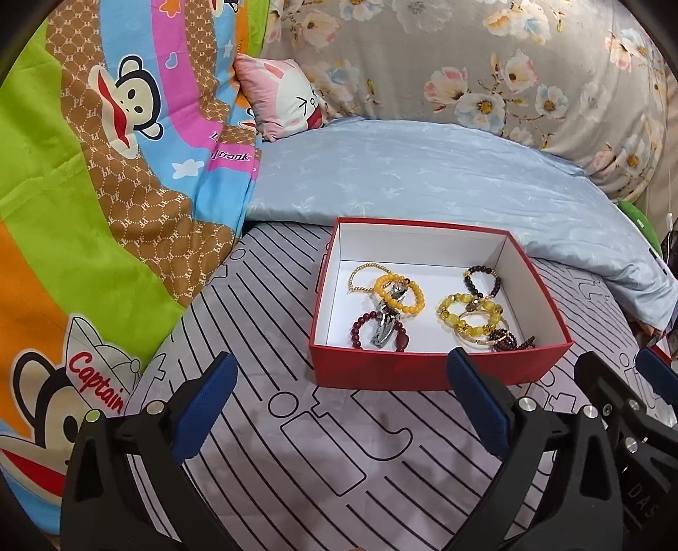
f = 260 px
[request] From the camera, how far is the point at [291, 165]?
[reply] roughly 537 mm
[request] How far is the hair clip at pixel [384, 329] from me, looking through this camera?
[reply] roughly 246 mm
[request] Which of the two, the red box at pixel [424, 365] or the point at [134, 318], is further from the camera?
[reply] the point at [134, 318]
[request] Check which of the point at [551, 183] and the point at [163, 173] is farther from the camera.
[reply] the point at [551, 183]
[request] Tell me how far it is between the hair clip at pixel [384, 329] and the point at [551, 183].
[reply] roughly 794 mm
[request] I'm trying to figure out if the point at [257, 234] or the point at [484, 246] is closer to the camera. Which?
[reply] the point at [484, 246]
